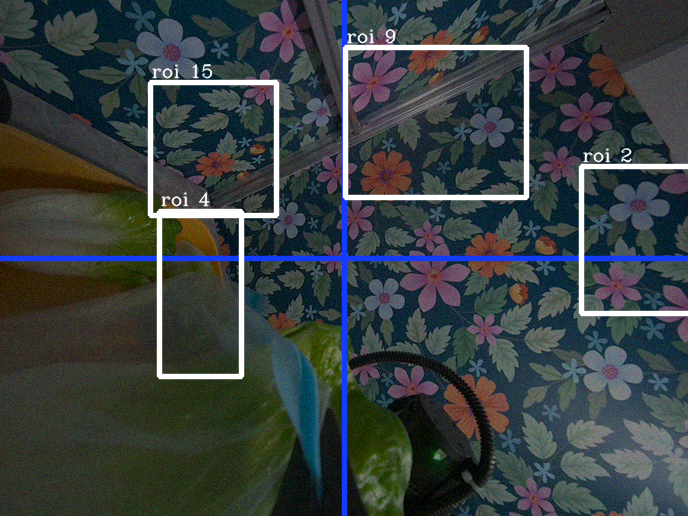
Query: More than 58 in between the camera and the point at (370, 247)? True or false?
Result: False.
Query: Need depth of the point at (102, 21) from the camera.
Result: 13.3 in from the camera.
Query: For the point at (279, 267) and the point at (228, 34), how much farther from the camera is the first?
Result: The gap is 12.6 in.
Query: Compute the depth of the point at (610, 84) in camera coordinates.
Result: Approximately 25.3 in.
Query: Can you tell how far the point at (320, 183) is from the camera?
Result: It's roughly 29.1 in from the lens.
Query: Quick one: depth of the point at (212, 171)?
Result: Looks like 26.4 in.
